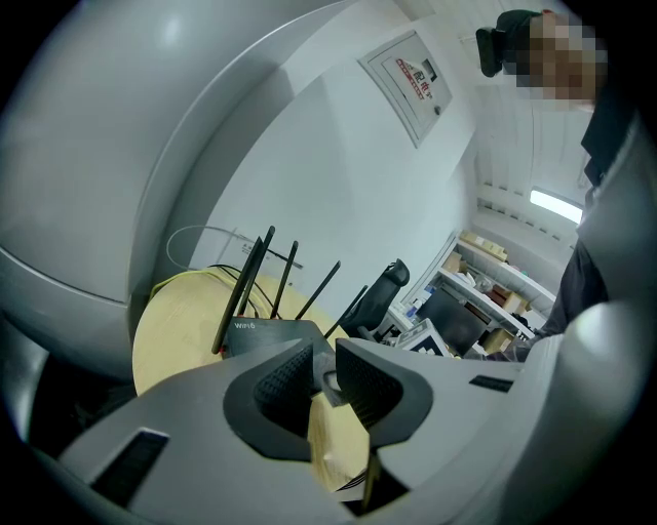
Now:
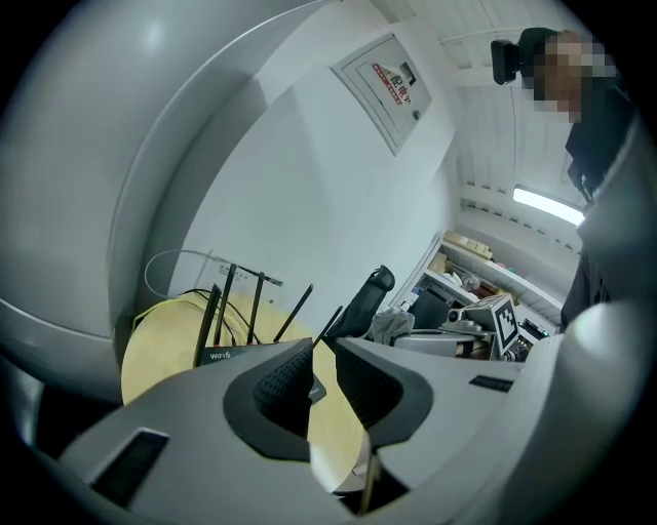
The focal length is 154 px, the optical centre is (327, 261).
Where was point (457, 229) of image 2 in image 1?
[473, 229]
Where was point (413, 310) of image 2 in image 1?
[425, 308]
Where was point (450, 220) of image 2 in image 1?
[466, 220]
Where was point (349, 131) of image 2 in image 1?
[374, 122]
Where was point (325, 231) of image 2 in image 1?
[348, 217]
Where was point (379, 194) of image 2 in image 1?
[400, 185]
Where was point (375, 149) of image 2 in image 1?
[398, 140]
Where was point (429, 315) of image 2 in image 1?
[441, 314]
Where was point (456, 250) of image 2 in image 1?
[471, 250]
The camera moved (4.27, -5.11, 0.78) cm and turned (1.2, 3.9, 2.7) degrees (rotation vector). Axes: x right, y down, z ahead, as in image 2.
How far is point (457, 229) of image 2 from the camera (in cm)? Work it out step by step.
In image 1: (473, 229)
Lens distortion: too large to triangulate
Depth by eye ~ 224.2 cm
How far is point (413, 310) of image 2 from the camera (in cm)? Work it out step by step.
In image 1: (425, 308)
Lens distortion: too large to triangulate
Depth by eye ~ 173.0 cm
